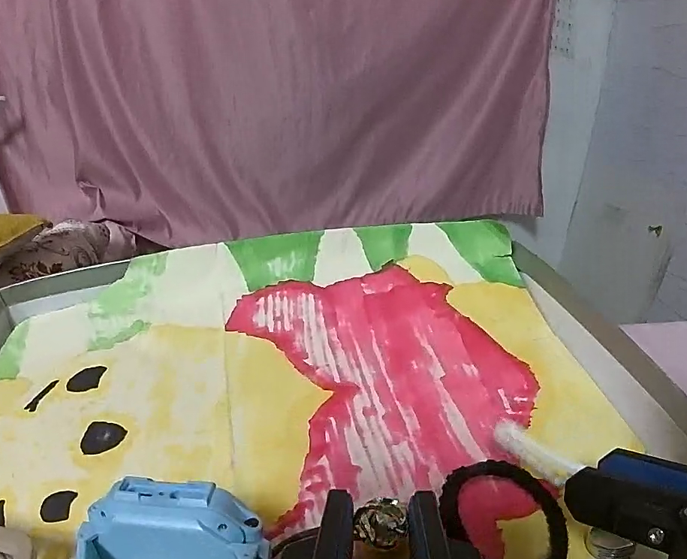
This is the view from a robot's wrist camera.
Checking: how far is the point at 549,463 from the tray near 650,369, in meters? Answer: 0.072 m
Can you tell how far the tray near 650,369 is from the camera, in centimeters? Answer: 18.1 cm
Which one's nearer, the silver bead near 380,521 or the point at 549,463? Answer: the silver bead near 380,521
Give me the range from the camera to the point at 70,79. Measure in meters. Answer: 0.965 m
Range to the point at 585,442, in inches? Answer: 7.0 in
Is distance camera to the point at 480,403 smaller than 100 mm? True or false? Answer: false
